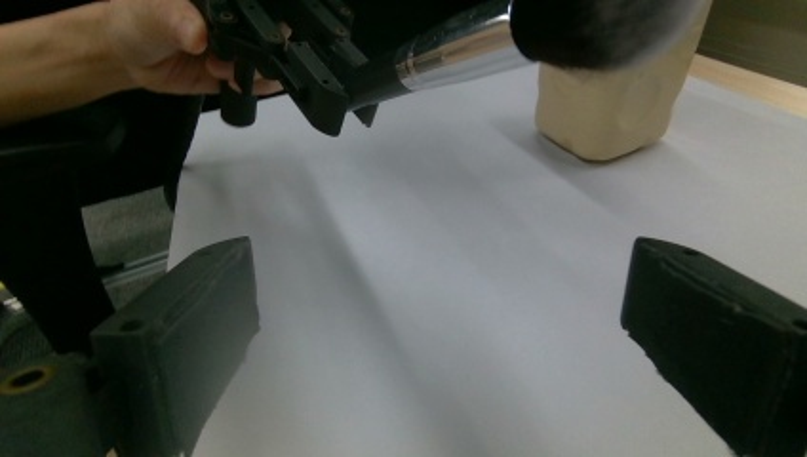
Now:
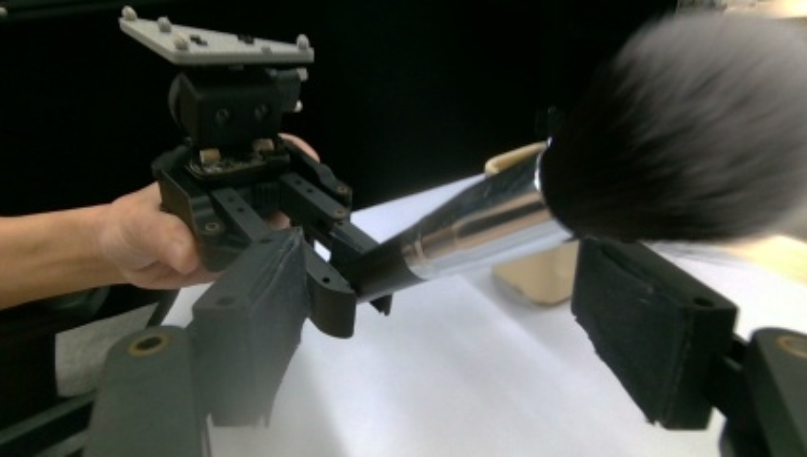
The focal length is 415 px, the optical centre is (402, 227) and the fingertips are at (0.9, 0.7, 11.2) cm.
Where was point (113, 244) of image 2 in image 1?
[122, 32]
